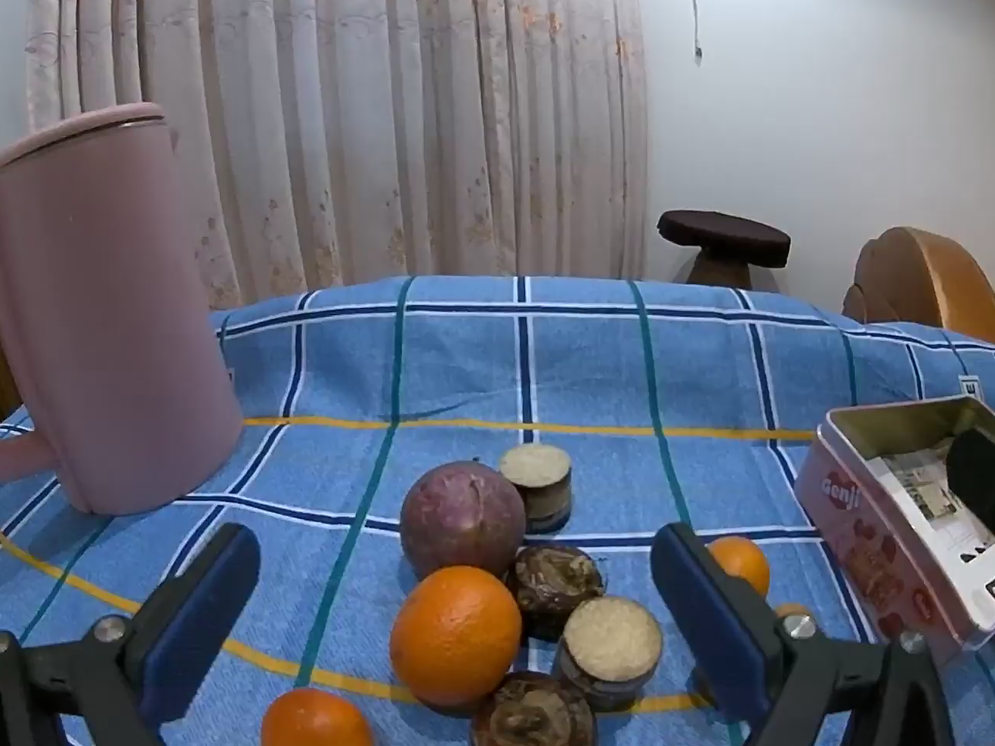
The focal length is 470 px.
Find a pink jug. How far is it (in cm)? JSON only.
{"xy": [78, 228], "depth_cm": 15.9}
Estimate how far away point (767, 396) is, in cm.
24.9
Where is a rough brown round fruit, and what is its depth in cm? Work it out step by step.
Location: (464, 513)
Endpoints: (399, 520), (525, 518)
Size in pixels = √((525 − 399)² + (520 − 518)²) = 126 px
Physical size ≈ 4.7 cm
Depth = focal length × physical size / size in pixels = 470 × 4.7 / 126 = 17.5 cm
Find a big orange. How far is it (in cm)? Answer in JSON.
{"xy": [456, 632], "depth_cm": 12.5}
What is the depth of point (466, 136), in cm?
113.5
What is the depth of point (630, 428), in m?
0.259
